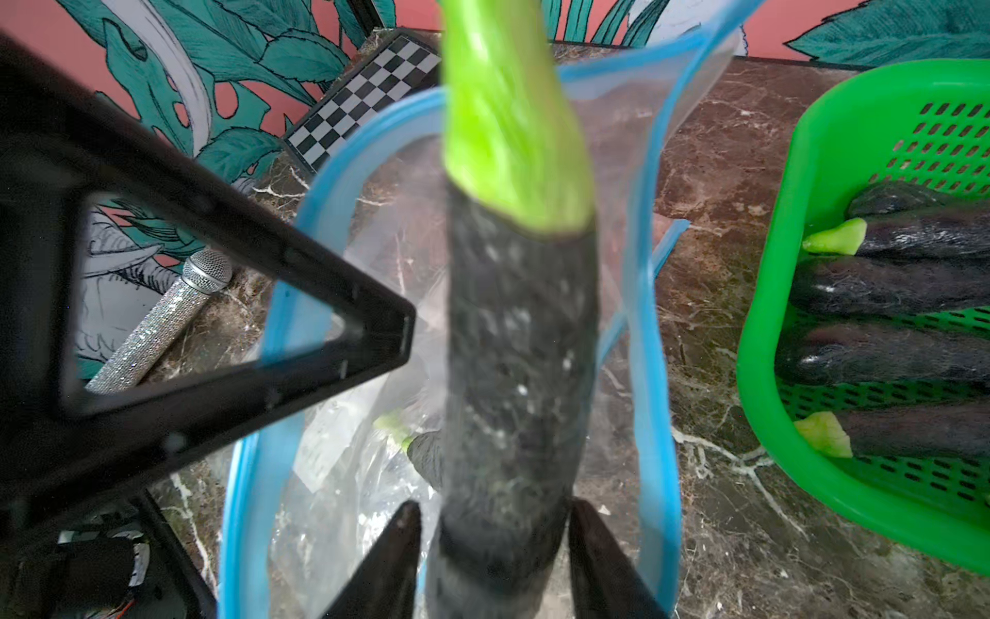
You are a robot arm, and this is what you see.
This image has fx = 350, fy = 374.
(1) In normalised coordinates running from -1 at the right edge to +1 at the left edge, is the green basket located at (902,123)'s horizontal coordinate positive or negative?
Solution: negative
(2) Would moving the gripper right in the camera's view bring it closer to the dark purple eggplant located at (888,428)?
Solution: yes
